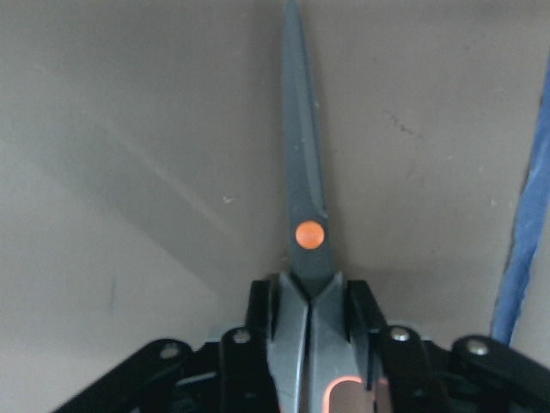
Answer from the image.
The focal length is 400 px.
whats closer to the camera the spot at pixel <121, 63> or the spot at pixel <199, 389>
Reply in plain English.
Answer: The spot at pixel <199, 389> is in front.
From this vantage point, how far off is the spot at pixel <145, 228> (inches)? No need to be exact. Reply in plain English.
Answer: I'd estimate 6in.
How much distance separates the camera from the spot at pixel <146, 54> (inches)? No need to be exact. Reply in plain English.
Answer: The depth is 6in.
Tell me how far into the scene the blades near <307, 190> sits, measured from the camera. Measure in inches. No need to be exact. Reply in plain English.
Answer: Close to 5in.
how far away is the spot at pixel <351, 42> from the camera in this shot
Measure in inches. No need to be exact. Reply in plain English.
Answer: Roughly 5in.
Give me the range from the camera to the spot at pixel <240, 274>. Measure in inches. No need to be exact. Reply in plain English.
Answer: About 6in from the camera.
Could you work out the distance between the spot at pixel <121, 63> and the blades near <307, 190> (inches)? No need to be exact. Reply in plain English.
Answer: It's about 3in.
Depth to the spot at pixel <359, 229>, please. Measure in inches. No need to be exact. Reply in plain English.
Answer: Somewhere near 6in.
